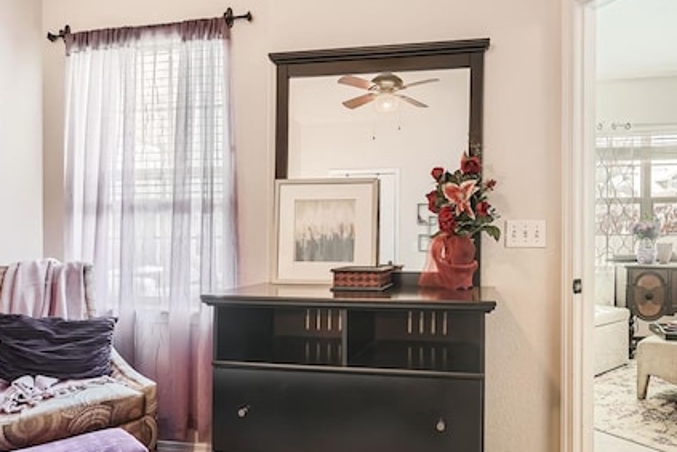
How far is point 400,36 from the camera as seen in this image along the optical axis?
225cm

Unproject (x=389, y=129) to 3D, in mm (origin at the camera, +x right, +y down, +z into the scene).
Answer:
(239, -430, 2225)

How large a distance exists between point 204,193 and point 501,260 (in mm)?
1583

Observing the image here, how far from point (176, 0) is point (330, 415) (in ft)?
7.88

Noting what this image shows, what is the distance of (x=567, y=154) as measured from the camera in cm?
192

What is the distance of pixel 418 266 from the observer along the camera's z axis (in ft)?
7.05

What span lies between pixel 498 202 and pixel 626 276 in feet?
10.5

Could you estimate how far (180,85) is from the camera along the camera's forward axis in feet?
9.23

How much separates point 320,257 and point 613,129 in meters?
4.07

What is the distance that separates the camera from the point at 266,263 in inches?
105

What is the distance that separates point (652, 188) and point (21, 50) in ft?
17.3

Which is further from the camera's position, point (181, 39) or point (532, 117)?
point (181, 39)

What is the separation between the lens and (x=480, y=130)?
6.91 ft

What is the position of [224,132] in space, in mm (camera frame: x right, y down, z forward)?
(-580, -487, 2738)

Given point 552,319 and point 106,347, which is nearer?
point 552,319

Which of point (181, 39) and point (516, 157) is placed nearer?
point (516, 157)

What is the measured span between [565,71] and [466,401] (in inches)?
53.7

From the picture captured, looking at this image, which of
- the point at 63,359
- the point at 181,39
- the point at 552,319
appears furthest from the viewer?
the point at 181,39

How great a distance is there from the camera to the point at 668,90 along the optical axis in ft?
15.3

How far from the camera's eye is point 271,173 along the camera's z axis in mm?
2394

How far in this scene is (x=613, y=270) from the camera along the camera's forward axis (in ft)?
15.3

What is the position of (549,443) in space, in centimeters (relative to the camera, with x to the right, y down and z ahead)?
(90, 93, 196)

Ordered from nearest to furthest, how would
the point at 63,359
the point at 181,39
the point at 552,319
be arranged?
the point at 552,319
the point at 63,359
the point at 181,39
